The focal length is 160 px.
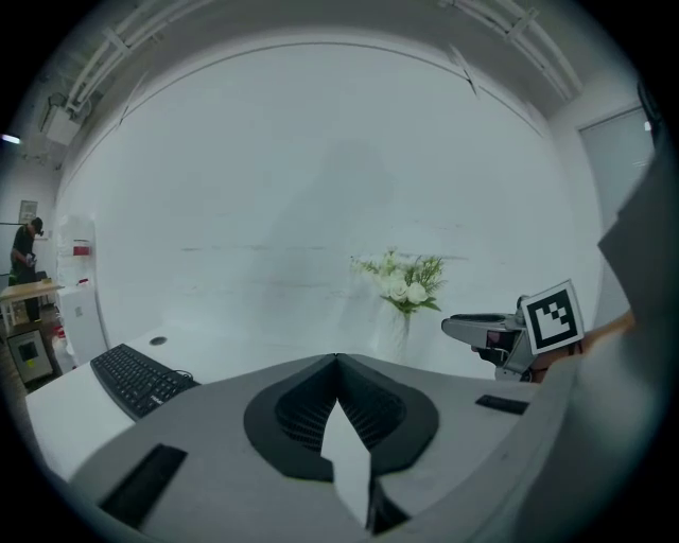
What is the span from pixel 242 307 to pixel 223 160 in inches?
21.27

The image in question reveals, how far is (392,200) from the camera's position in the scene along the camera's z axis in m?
0.486

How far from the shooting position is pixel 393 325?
52.2 cm

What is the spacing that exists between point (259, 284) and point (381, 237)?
422mm

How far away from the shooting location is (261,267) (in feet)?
1.580

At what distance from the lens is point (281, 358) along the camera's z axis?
510 millimetres

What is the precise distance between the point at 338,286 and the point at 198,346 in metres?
0.624

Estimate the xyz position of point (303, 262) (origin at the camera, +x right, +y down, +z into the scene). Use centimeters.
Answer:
(-11.4, -2.9, 48.8)

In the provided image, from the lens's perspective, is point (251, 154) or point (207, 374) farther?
point (207, 374)

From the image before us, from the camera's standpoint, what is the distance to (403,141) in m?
0.470

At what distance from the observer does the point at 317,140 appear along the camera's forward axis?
0.455 m

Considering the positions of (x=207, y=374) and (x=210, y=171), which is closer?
(x=210, y=171)

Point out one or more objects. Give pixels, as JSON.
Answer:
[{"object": "person", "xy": [23, 248]}, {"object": "flowers", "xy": [402, 281]}]

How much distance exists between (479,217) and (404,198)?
34.5 cm

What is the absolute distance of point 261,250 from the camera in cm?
47.7

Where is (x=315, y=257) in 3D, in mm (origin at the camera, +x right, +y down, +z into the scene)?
(-78, -45, 489)

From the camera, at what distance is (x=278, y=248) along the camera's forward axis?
480 millimetres
